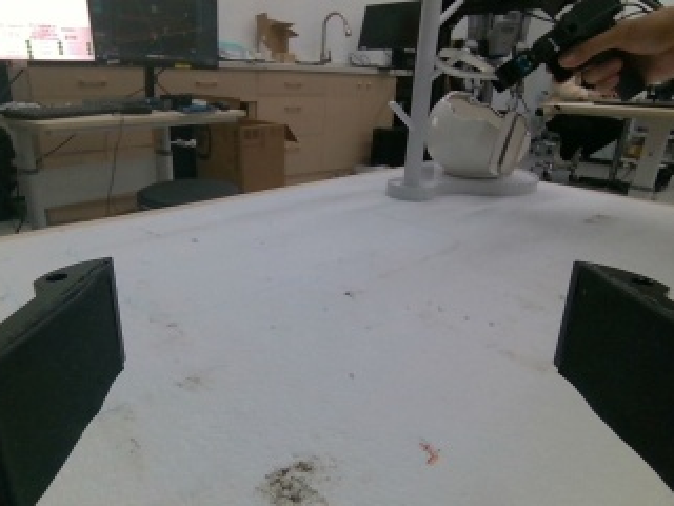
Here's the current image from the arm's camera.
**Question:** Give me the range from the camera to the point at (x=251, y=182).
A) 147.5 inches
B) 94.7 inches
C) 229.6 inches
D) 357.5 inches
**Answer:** B

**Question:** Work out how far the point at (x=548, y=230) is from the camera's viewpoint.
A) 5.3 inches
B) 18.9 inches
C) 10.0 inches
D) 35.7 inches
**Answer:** B

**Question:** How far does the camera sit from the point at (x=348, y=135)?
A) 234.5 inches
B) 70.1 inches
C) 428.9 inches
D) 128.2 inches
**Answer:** D

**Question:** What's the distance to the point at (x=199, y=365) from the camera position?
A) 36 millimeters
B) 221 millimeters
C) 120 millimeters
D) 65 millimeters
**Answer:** B

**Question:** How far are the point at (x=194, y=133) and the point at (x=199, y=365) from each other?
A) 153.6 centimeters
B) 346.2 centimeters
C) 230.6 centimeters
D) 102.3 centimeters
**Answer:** C

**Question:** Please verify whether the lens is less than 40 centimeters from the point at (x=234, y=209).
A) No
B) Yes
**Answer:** A

